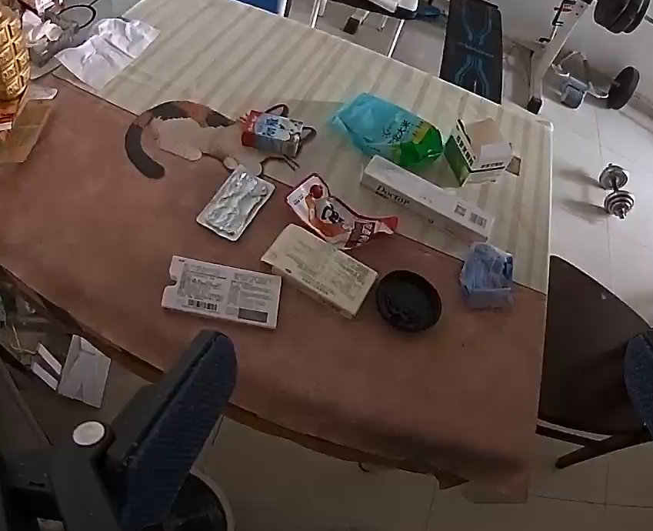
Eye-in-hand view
Estimate depth: point (329, 402). Measure in millimetres.
565 mm
Which object lies further away from the lens, point (544, 74) or point (561, 293)?
Point (544, 74)
Kindly provide the distance between point (101, 402) and point (440, 286). Measure in millimetres.
984 mm
Find the distance between point (544, 74) and point (314, 372). Measure in millimetres.
2346 mm
Can you tell if point (101, 402) is more than 3000 mm away from the camera? Yes or no?
No
Identify the one closer to the camera: point (207, 325) or point (440, 286).
Point (207, 325)
Not the pixel distance, the real one: how far is point (561, 293) from point (329, 402) (millimetres)?
773 mm
How far is point (314, 372) from me, looking through this camera (millimetres)?
580 mm
